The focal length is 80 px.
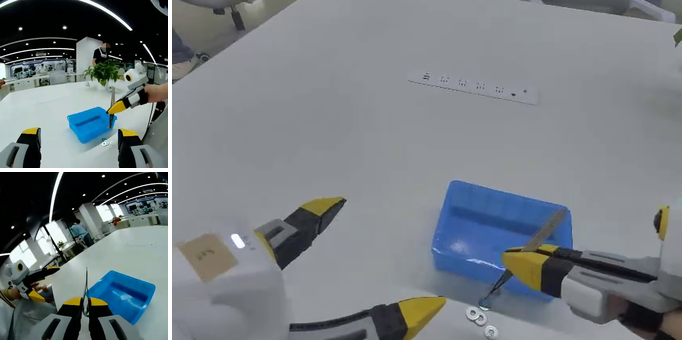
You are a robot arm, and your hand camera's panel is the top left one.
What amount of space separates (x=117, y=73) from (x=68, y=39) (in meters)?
3.499

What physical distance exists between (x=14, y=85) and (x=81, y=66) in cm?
271.2

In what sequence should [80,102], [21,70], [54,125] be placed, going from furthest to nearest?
[21,70], [80,102], [54,125]

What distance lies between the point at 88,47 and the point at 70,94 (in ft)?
8.830

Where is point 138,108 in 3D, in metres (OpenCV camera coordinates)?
(0.378, 0.154, 0.411)

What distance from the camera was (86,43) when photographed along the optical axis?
2.817 metres

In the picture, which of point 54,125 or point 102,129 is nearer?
point 102,129

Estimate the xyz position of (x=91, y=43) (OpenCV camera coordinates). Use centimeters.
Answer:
(32.6, -170.7, 288.9)

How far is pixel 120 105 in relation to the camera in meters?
0.179

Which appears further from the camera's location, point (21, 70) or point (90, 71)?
point (21, 70)

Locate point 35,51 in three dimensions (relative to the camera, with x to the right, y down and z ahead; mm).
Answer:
(-3197, -2260, 4130)

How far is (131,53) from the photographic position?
407.9 centimetres

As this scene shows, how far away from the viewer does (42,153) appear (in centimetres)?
13.5

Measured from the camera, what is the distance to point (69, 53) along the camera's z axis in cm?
511.8

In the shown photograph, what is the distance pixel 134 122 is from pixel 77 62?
3502 mm

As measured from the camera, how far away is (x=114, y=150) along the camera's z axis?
16.1 centimetres

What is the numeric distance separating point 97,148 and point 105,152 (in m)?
0.032

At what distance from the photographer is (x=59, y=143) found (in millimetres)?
191

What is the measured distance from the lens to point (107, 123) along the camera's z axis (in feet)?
0.795

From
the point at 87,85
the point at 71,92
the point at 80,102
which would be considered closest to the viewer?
the point at 80,102

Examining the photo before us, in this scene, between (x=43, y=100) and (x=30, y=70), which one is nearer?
(x=43, y=100)

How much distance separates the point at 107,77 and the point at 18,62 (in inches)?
243.06

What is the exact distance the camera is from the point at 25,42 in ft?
8.474
